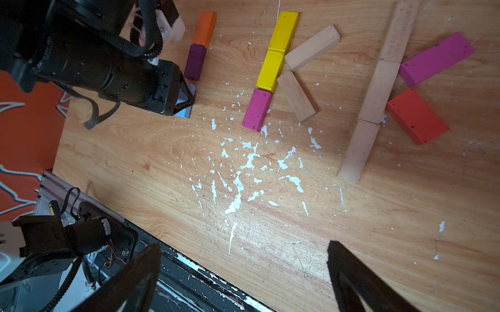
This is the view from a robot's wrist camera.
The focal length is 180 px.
> camera view, up or down, to get the fingers pointed at the magenta block at [256, 113]
A: up B: down
A
> What forward advance puts the fingertips level with the purple block at [445, 53]?
A: 16.9 cm B: 8.3 cm C: 2.0 cm D: 4.0 cm
A
> Is the red block at [415, 116] within a radius of 20 cm around the gripper fingertips?
A: Yes B: No
B
> Is the magenta block at [256, 113] right of the gripper or left of it?
A: right B: left
A
> Where is the orange block at [207, 16] relative to my fingertips, in my own frame?
A: right: 7.6 cm, then down: 15.5 cm, then forward: 34.5 cm B: left: 7.6 cm, then down: 15.5 cm, then forward: 34.5 cm C: right: 7.6 cm, then up: 15.5 cm, then forward: 34.5 cm D: left: 7.6 cm, then up: 15.5 cm, then forward: 34.5 cm
D
